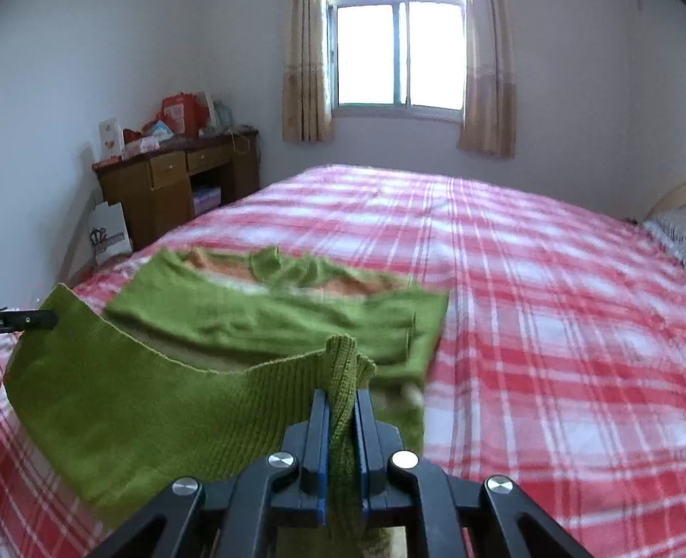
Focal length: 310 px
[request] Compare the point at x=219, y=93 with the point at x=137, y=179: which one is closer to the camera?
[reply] The point at x=137, y=179.
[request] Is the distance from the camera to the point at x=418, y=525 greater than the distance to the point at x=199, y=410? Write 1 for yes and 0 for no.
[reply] 0
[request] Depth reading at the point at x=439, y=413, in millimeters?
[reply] 232 millimeters.
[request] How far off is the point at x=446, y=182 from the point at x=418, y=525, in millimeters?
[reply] 1231 millimeters.
